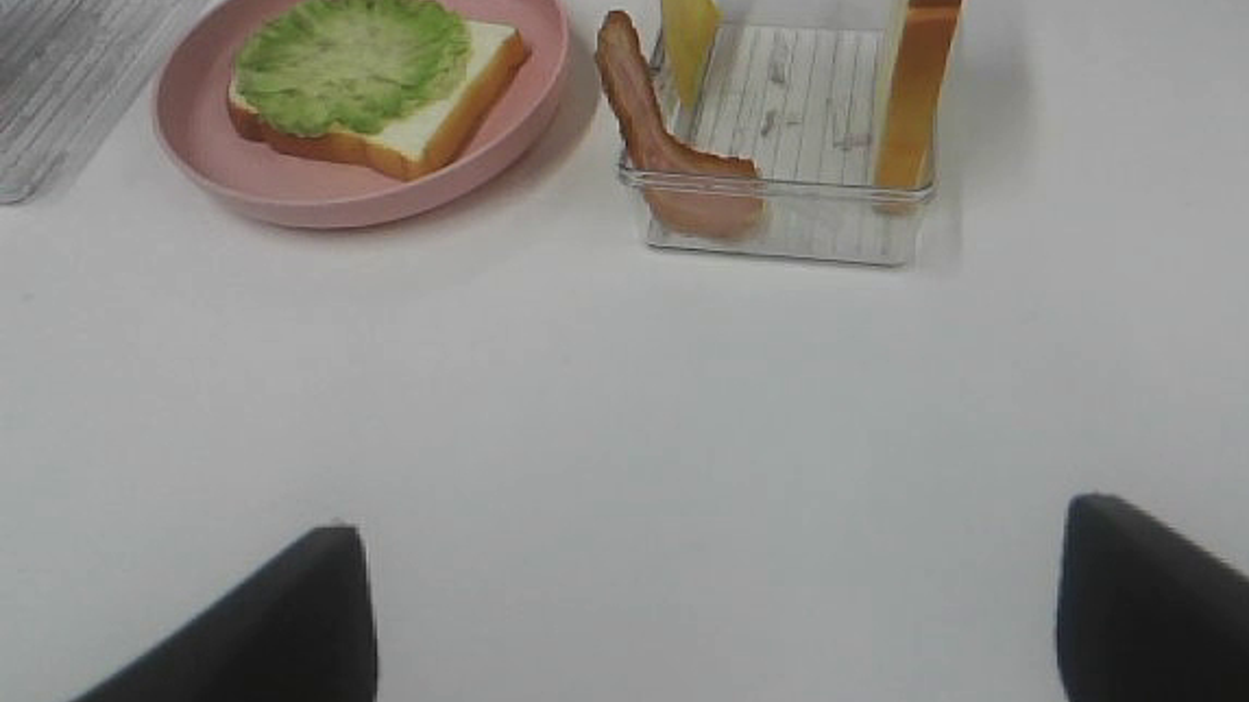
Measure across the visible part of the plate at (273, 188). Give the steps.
Real size ~ 19.9 cm
Edge pixels: (158, 128), (568, 46)
Apparent size = sqrt((568 - 158)**2 + (128 - 46)**2) = 418 px
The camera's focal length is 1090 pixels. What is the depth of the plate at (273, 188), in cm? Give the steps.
Depth = focal length * real size / apparent size = 1090 * 19.9 / 418 = 51.9 cm
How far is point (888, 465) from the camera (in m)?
0.411
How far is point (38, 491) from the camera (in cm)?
42.4
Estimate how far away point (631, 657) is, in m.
0.367
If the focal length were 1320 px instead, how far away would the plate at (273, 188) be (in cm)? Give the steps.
Depth = focal length * real size / apparent size = 1320 * 19.9 / 418 = 62.8 cm
